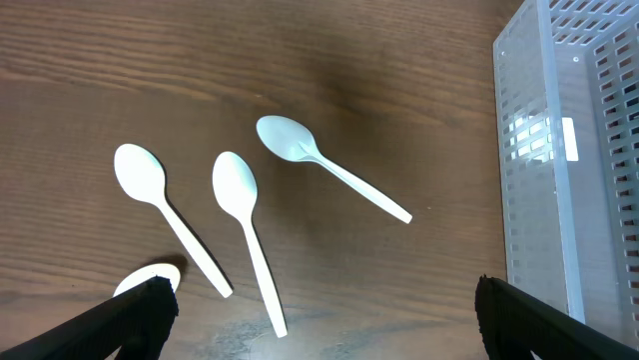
> The white spoon located at (285, 135) right or left of gripper?
left
> Someone wants to drag the white spoon located at (285, 135) to the white plastic utensil located at (138, 166). Do they drag it right or left in the picture?
left
